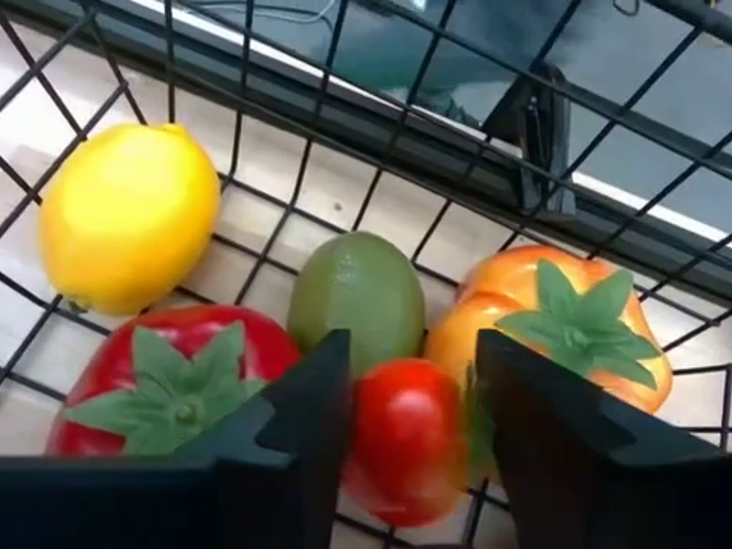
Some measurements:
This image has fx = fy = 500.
[request] What's the z-distance of the small round red toy fruit at x=404, y=435 from the camera, in inches? No need to be exact.
[reply] Around 4 inches
[request] From where the camera stands, is point x=415, y=458 or the yellow lemon at x=124, y=214 closer?
[reply] Point x=415, y=458
[request] How far off is the yellow lemon at x=124, y=214 from the small round red toy fruit at x=404, y=435, in inches? No need to be exact.
[reply] Around 4 inches
[request] Let me know the depth of point x=90, y=153. (in inches) No need to be exact.
[reply] Around 6 inches
[request] Please report the distance between the lens and point x=368, y=455. (in inches) No need to be exact.
[reply] Around 4 inches
